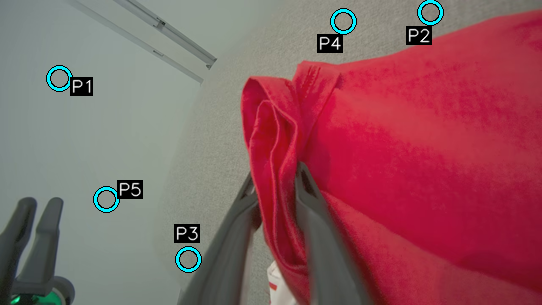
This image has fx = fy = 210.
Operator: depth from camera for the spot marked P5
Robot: 673 mm
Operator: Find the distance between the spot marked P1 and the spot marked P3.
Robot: 764 mm
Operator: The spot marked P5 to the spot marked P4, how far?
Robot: 826 mm
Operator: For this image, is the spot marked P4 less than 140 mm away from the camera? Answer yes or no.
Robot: no
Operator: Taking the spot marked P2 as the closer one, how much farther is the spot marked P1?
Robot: 493 mm
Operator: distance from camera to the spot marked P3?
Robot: 268 mm
